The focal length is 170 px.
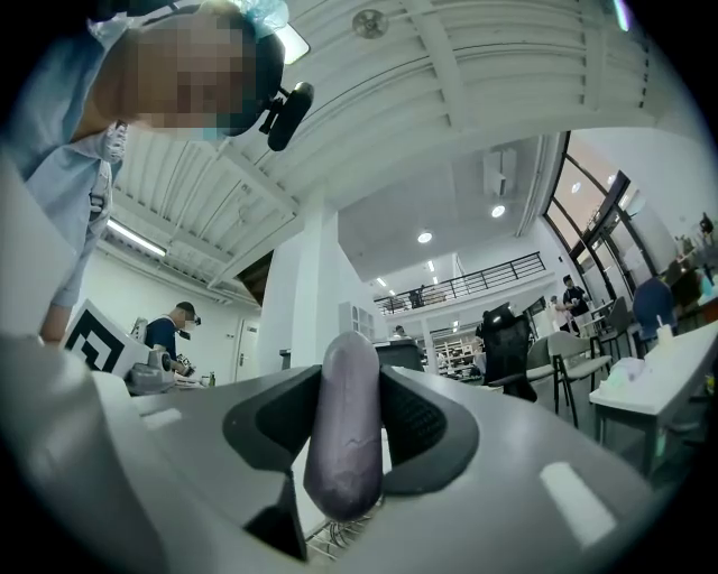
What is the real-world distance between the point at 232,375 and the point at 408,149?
16.244ft

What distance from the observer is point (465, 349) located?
4.912 metres

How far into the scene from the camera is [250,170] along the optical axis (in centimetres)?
127.1

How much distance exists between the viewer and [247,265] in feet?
7.663

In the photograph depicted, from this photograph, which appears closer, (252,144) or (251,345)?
(252,144)

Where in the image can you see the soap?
[340,448]

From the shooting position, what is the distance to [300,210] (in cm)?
173.0

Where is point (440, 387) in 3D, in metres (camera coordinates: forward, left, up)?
(0.065, -0.038, -0.048)

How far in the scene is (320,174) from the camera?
1.506 m

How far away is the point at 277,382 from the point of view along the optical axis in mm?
68

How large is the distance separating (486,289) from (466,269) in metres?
1.045

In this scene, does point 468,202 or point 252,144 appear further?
point 468,202

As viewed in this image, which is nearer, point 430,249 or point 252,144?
point 252,144

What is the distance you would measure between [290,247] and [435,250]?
5790 millimetres

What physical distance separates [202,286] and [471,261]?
792.9 centimetres

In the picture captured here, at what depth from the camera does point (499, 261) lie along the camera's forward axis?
488.8 centimetres

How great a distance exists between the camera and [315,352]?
86.5cm

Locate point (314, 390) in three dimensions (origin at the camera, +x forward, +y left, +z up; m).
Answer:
(0.084, 0.024, -0.061)
